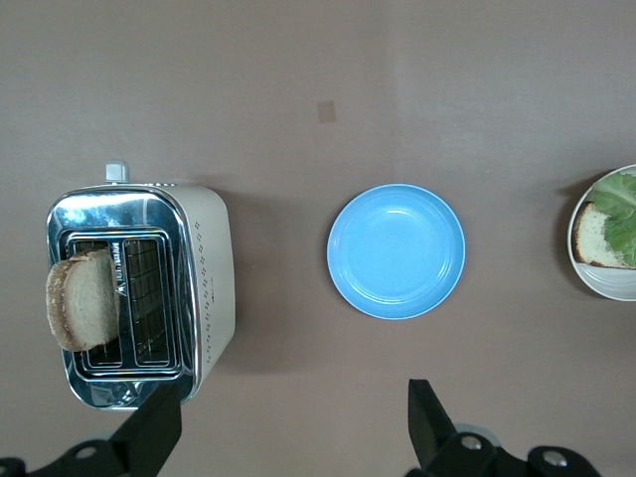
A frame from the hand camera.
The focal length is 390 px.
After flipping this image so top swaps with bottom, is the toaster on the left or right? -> left
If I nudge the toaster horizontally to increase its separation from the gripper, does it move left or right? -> left
